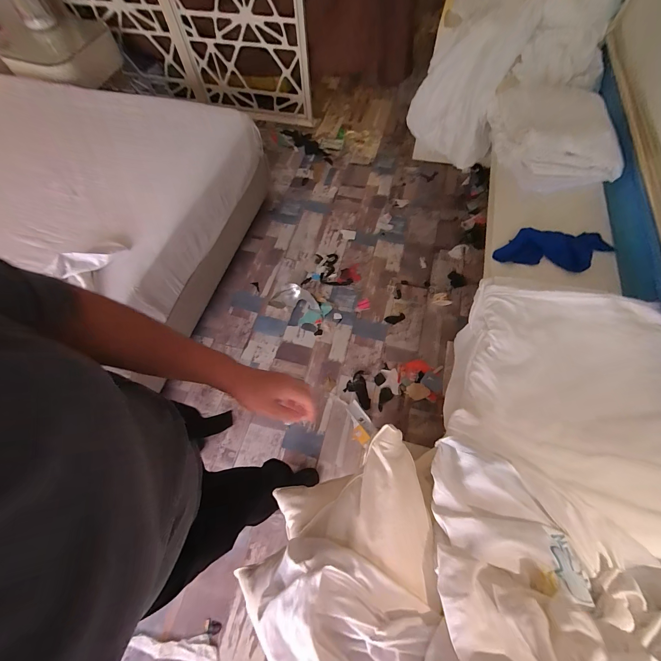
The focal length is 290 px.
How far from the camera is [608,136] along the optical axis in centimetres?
78.2

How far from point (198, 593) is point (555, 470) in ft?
3.834

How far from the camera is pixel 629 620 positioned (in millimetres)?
339

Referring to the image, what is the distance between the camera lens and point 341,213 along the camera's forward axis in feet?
5.821

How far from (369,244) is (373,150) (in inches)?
33.03

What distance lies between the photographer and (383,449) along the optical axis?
502 millimetres

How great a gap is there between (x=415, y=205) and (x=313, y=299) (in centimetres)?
90.7

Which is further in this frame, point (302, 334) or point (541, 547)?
point (302, 334)

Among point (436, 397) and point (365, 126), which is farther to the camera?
point (365, 126)

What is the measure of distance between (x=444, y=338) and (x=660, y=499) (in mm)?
963

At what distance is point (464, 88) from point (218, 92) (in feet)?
5.811

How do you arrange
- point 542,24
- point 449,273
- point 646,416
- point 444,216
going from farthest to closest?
point 444,216 > point 449,273 > point 542,24 > point 646,416

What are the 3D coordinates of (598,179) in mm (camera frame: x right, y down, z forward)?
(744, -420, 809)

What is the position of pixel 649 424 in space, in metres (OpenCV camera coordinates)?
(0.549, 0.161, 0.501)

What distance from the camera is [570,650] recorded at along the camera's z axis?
304mm

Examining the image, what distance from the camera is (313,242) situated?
165.1 cm

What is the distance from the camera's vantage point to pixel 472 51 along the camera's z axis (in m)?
1.125

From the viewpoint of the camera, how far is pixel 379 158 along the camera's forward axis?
2038mm

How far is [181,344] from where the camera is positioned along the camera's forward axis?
1.333 feet

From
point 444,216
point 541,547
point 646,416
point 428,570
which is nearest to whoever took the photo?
point 541,547

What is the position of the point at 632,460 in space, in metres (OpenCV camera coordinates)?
(0.496, 0.213, 0.478)

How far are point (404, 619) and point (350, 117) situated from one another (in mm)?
2580

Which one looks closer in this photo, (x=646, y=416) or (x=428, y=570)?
(x=428, y=570)
